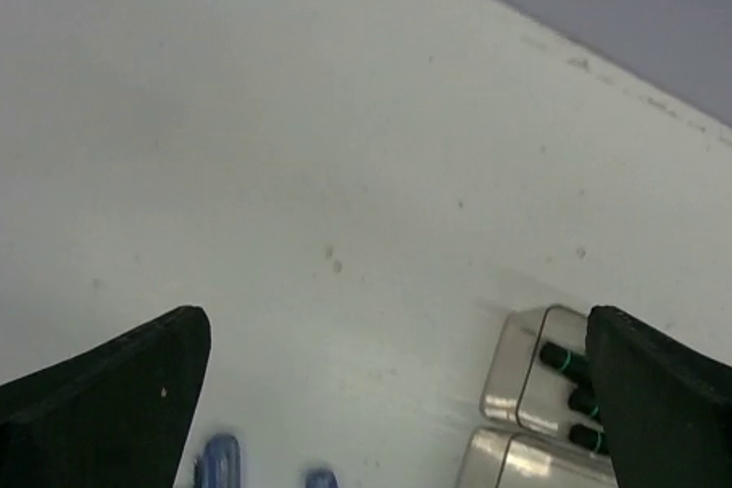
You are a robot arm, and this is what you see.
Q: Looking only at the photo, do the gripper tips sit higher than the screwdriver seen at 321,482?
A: Yes
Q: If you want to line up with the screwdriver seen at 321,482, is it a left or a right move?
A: Left
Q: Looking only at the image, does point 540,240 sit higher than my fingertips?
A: Yes
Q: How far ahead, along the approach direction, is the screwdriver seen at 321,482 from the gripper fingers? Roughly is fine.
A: 5 cm
